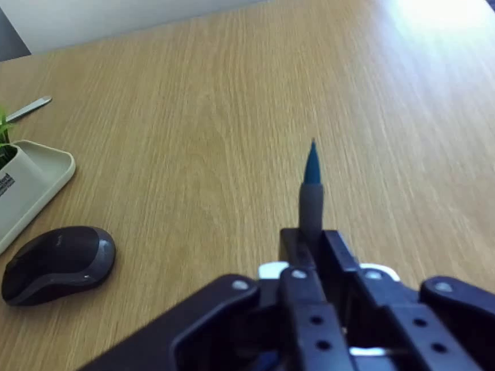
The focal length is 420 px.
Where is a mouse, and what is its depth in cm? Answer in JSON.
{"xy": [59, 263], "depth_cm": 31.8}
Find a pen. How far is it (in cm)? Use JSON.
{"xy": [311, 202], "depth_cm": 15.6}
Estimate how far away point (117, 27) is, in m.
0.780
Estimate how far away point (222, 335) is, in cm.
11.0
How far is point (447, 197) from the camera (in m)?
0.298
